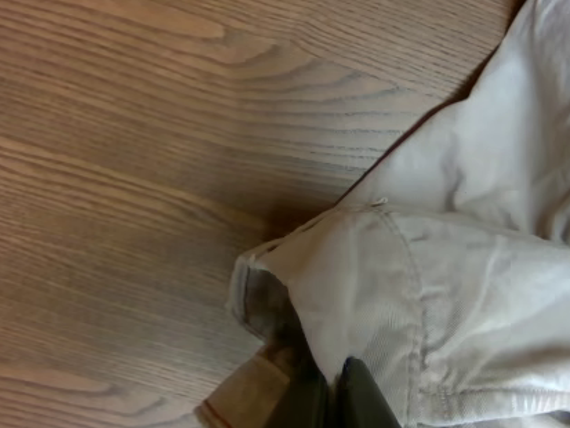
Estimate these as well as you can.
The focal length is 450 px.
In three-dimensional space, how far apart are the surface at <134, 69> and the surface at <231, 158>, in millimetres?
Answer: Just about 91 millimetres.
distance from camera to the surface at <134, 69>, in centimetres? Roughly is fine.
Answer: Estimated at 33 centimetres.
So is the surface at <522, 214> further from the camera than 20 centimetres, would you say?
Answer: Yep
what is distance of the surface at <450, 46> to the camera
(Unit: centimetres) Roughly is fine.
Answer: Roughly 32 centimetres.
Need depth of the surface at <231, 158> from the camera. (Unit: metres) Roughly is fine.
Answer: 0.34 metres, roughly.
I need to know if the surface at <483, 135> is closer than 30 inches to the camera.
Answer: Yep
